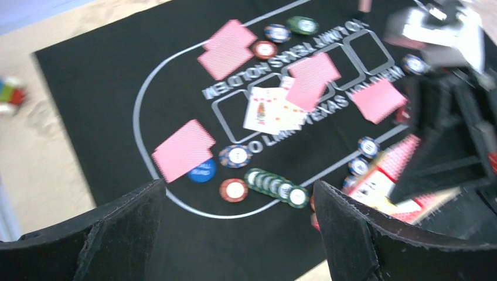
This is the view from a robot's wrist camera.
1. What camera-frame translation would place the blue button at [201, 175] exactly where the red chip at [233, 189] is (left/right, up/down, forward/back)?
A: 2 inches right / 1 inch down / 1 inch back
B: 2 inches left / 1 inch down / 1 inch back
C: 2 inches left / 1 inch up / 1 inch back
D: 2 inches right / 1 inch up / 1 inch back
A: 2 inches right / 1 inch down / 1 inch back
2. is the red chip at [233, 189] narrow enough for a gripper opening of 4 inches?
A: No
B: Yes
B: Yes
